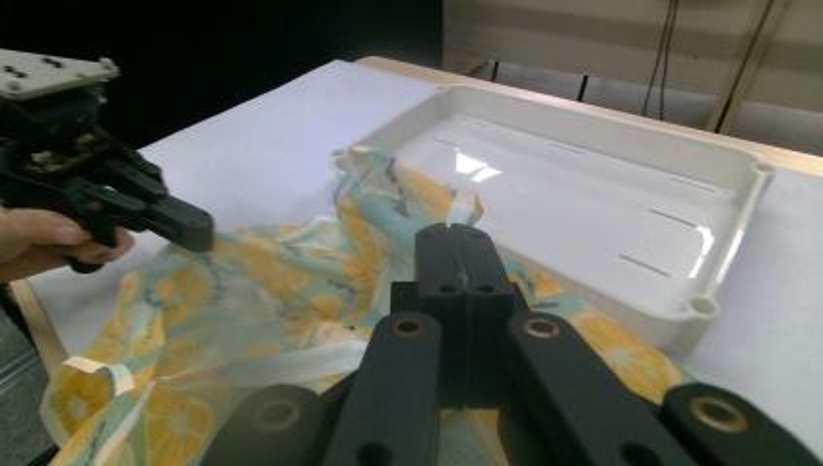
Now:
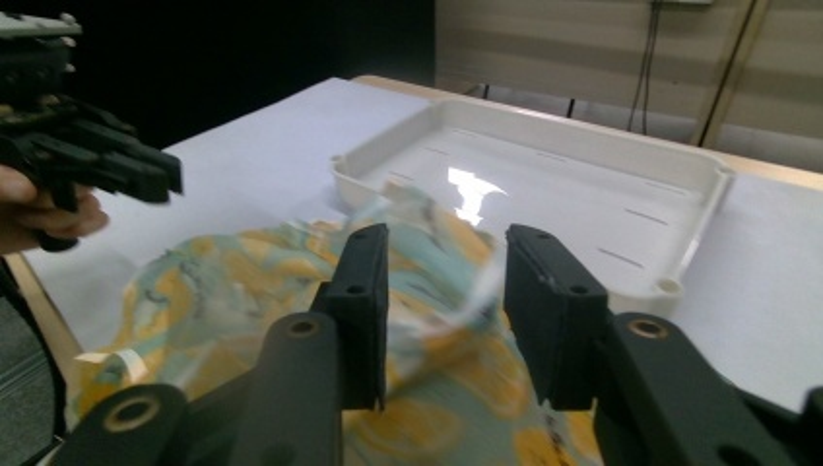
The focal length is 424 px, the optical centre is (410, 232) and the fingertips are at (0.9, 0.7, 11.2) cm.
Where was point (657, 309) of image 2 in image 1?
[686, 332]
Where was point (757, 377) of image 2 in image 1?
[803, 405]
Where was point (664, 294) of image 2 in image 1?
[698, 315]
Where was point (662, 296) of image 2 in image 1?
[695, 317]
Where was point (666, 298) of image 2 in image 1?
[700, 319]
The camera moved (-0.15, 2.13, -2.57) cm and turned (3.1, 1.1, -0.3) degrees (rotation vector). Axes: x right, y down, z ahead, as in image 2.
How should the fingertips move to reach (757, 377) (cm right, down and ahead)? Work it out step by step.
Match in image 1: (803, 405)
Lens distortion: small
Corrected for the turn = (803, 405) rotated by (-3.1, -1.1, 0.3) degrees = (796, 431)
Disparity in y = 431 − 377 = 54 px
Pixels from centre = 431 − 232 = 199 px
Depth = (focal length × move down − pixels from centre × move ahead) ÷ disparity = (424 × 2.13 − 199 × (-2.57)) ÷ 54 = (903.12 − (-511.43)) ÷ 54 = 1414.55 ÷ 54 = 26.2 cm
Right of the camera ≈ 21.7 cm
Down from the camera ≈ 9.1 cm
Offset = (right, down, depth) − fingertips = (21.7, 9.1, 26.2) − (0.9, 0.7, 11.2) = (20.8, 8.4, 15.0) cm
If I closed now, would that point be between the fingertips? no
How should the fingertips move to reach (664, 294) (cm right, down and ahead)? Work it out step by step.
Match in image 1: (698, 315)
Lens distortion: small
Corrected for the turn = (698, 315) rotated by (-3.1, -1.1, 0.3) degrees = (689, 339)
Disparity in y = 339 − 294 = 45 px
Pixels from centre = 339 − 232 = 107 px
Depth = (focal length × move down − pixels from centre × move ahead) ÷ disparity = (424 × 2.13 − 107 × (-2.57)) ÷ 45 = (903.12 − (-274.99)) ÷ 45 = 1178.11 ÷ 45 = 26.2 cm
Right of the camera ≈ 15.9 cm
Down from the camera ≈ 3.9 cm
Offset = (right, down, depth) − fingertips = (15.9, 3.9, 26.2) − (0.9, 0.7, 11.2) = (15.0, 3.2, 15.0) cm
If I closed now, would that point be between the fingertips? no
